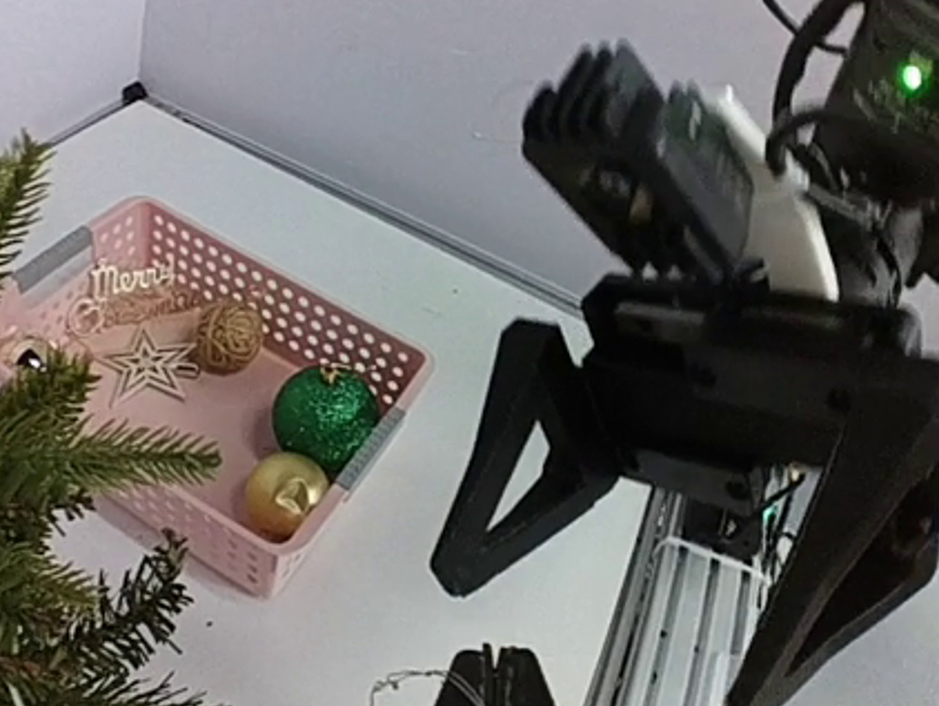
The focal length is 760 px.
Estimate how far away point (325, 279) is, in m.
0.707
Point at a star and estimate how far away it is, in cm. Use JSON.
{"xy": [147, 364], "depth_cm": 55.8}
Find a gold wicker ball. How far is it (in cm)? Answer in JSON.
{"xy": [232, 326], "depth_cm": 55.9}
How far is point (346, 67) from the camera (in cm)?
77.3
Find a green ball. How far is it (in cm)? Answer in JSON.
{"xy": [325, 404], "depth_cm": 50.9}
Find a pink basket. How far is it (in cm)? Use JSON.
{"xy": [310, 330], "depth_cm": 58.2}
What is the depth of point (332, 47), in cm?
76.5
